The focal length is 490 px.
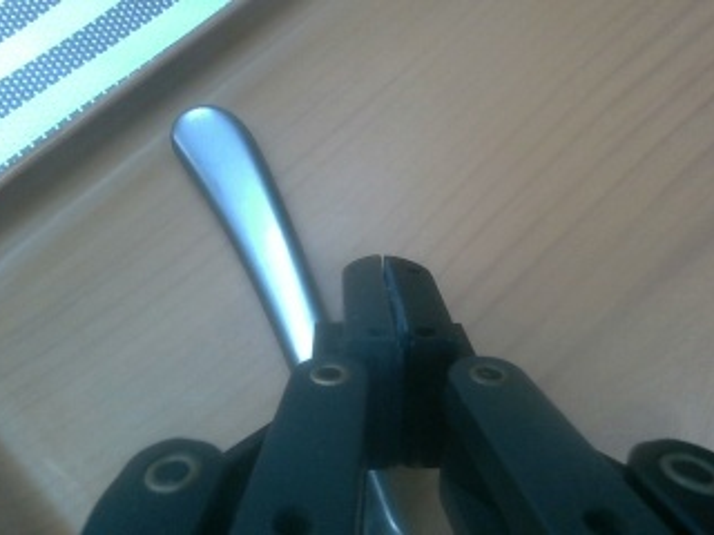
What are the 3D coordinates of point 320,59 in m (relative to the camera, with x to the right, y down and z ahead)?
(-0.010, -0.057, 0.131)

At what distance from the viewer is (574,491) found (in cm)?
5.1

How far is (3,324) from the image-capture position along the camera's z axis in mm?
107

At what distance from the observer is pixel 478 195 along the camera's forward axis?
125 millimetres

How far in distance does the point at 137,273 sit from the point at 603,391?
0.369ft

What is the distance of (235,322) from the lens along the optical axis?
0.112 metres

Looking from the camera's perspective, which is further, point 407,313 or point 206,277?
point 206,277

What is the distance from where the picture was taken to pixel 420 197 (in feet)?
0.404

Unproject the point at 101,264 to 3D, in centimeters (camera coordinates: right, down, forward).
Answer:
(-6.1, -0.1, 11.2)

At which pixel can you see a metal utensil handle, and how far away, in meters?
[246, 212], 0.111 meters

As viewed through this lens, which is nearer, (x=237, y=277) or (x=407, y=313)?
(x=407, y=313)

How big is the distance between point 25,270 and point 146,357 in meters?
0.036

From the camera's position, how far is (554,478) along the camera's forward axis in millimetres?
53

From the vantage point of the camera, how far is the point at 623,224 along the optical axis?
126 mm

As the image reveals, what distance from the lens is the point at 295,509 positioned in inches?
1.88

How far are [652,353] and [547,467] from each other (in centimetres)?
8.0

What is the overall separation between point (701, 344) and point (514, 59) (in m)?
0.087

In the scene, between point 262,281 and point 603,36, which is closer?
point 262,281
